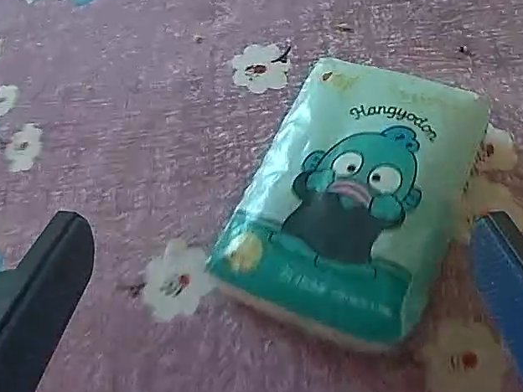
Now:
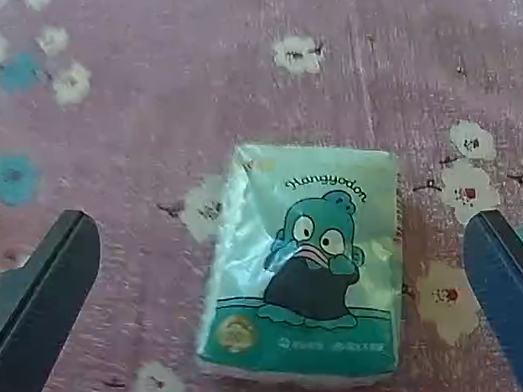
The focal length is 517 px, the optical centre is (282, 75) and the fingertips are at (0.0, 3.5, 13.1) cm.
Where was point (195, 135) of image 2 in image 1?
[153, 191]
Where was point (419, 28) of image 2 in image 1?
[406, 2]
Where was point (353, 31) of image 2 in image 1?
[324, 24]
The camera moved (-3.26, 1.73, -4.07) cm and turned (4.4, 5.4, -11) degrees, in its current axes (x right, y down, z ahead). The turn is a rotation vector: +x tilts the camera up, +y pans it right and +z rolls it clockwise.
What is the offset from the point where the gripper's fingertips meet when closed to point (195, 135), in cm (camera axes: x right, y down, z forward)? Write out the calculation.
Match in image 1: (153, 191)
Lens distortion: small
With the camera's turn undone = (153, 191) rotated by (-4.4, -5.4, 11) degrees = (72, 204)
Parallax in x = 72 - 195 = -123 px
Pixels from centre = 72 - 282 = -210 px
Depth = (focal length * move right - pixels from centre * move ahead) / parallax = (517 * (-3.26) - (-210) * (-4.07)) / (-123) = (-1685.42 - 854.7) / (-123) = -2540.12 / (-123) = 20.7 cm
Right of the camera = (x - centre x) * depth / focal length = (195 - 282) * 20.7 / 517 = -3.5 cm
Down from the camera = (y - centre y) * depth / focal length = (135 - 75) * 20.7 / 517 = 2.4 cm
From the fingertips = (right, down, depth) - fingertips = (-3.5, 2.4, 20.7) - (0.0, 3.5, 13.1) = (-3.5, -1.1, 7.6) cm
Between the fingers? no
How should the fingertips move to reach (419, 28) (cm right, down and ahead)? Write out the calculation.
Match in image 1: (406, 2)
Lens distortion: small
With the camera's turn undone = (406, 2) rotated by (-4.4, -5.4, 11) degrees = (363, 63)
Parallax in x = 363 - 419 = -56 px
Pixels from centre = 363 - 282 = 81 px
Depth = (focal length * move right - pixels from centre * move ahead) / parallax = (517 * (-3.26) - 81 * (-4.07)) / (-56) = (-1685.42 - (-329.67)) / (-56) = -1355.75 / (-56) = 24.2 cm
Right of the camera ≈ 6.6 cm
Down from the camera ≈ -2.3 cm
From the fingertips = (right, down, depth) - fingertips = (6.6, -2.3, 24.2) - (0.0, 3.5, 13.1) = (6.6, -5.8, 11.1) cm
Between the fingers? no
